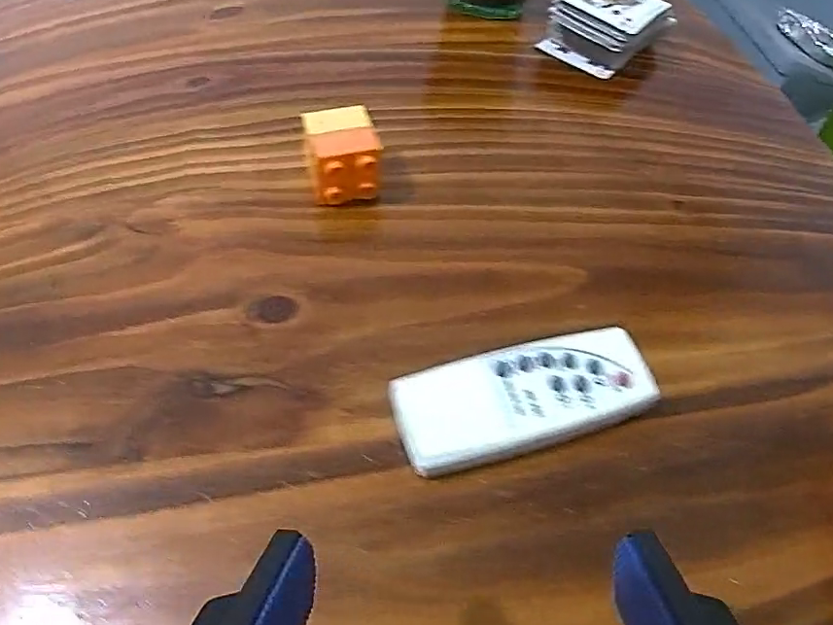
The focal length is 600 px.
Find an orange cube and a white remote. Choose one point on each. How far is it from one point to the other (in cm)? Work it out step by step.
Orange cube: pixel (342, 149), depth ~ 25.8 cm
White remote: pixel (537, 394), depth ~ 22.6 cm
Difference across the image ~ 14.1 cm
Depth difference = 25.8 - 22.6 = 3.2 cm
Total distance = sqrt(difference across the image**2 + depth difference**2) = sqrt(14.1**2 + 3.2**2) = 14.5 cm
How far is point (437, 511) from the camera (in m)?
0.213
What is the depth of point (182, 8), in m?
0.381
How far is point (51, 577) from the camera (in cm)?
17.5
